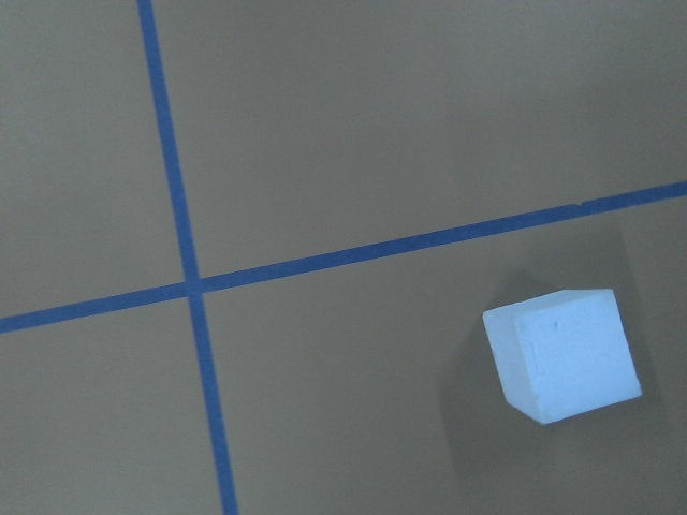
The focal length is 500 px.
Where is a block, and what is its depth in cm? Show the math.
Location: (559, 343)
Endpoints: (498, 372), (624, 336)
Size in pixels = sqrt((624 - 498)^2 + (372 - 336)^2) = 131 px
Real size ≈ 7.9 cm
Distance from the camera = focal length * real size / size in pixels = 500 * 7.9 / 131 = 30.2 cm
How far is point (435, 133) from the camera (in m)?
0.345
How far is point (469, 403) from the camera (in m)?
0.338
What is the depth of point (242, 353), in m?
0.336
